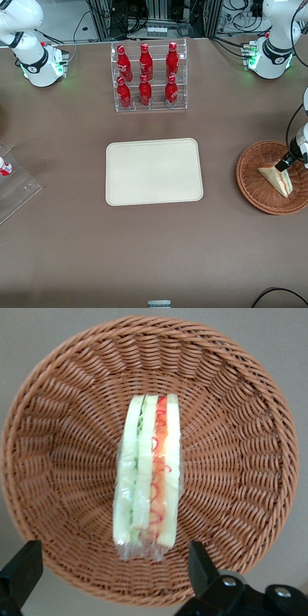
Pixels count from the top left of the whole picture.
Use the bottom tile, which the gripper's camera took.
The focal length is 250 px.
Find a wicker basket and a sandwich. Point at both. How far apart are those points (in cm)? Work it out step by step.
Wicker basket: pixel (57, 468), depth: about 29.3 cm
Sandwich: pixel (147, 478), depth: about 19.2 cm
Gap across the image: about 10.1 cm
Depth gap = 29.3 - 19.2 = 10.1 cm
Distance = sqrt(gap across the image^2 + depth gap^2) = sqrt(10.1^2 + 10.1^2) = 14.3 cm
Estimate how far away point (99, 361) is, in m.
0.245
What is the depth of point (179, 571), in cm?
28.6
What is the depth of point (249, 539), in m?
0.258
